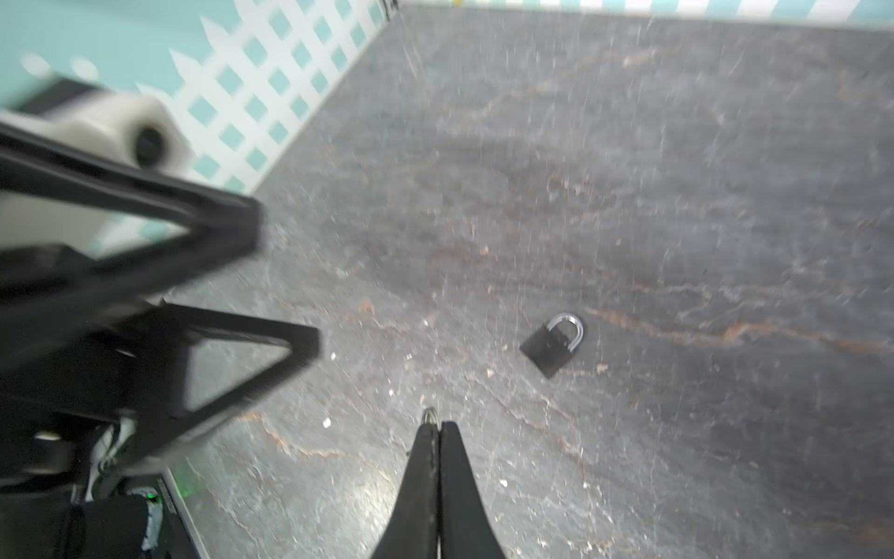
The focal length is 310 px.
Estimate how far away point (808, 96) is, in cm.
27.5
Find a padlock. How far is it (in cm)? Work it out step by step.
Pixel: (547, 346)
Edge pixels: (534, 362), (580, 319)
Size in pixels = sqrt((580 - 534)**2 + (362 - 319)**2) = 63 px
Actual size ~ 5.2 cm
Depth = focal length * actual size / size in pixels = 310 * 5.2 / 63 = 25.6 cm
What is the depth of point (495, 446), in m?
0.25
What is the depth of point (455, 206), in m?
0.35
